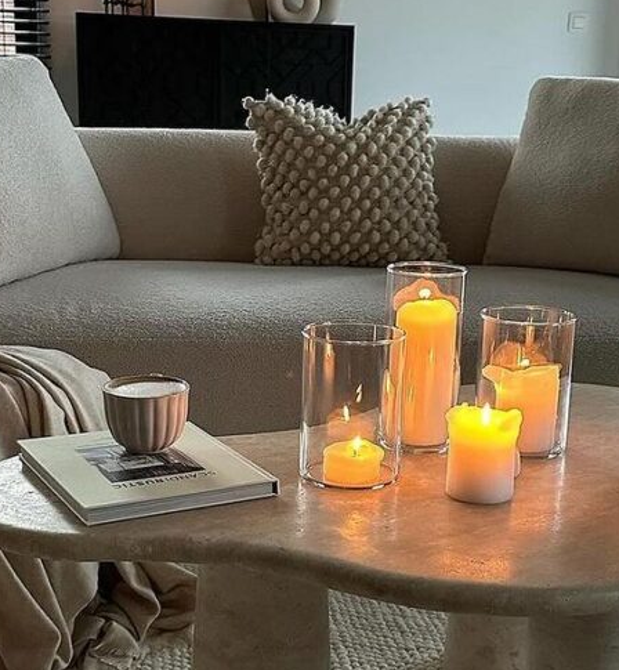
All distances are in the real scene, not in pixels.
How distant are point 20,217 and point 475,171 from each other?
112cm

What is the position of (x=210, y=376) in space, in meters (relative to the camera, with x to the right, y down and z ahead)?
(-0.19, 0.08, 2.25)

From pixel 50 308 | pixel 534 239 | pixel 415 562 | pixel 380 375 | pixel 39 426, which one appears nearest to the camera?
pixel 415 562

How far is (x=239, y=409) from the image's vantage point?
7.47 feet

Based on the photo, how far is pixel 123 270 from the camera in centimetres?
260

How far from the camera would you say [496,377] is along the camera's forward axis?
1408mm

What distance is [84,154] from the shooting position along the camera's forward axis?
2.84 meters

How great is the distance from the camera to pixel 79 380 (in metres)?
1.92

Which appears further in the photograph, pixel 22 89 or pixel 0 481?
pixel 22 89

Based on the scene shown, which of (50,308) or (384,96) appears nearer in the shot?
(50,308)

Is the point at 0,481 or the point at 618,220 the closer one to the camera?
the point at 0,481

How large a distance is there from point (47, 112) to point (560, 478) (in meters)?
1.78

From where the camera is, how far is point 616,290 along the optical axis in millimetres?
2531

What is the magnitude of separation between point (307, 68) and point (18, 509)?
3287 millimetres

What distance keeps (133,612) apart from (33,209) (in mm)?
1024

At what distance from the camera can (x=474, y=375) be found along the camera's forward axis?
91.8 inches

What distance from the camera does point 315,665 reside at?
1410 mm

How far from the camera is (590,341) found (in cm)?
230

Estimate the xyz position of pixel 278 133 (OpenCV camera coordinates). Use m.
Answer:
(-0.07, -0.47, 2.69)

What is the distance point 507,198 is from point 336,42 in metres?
1.69

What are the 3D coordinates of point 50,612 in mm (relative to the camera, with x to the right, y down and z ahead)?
(-379, 406, 1715)

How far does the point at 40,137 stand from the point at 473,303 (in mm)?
1051

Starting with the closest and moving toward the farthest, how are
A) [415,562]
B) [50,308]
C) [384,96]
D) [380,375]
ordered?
1. [415,562]
2. [380,375]
3. [50,308]
4. [384,96]
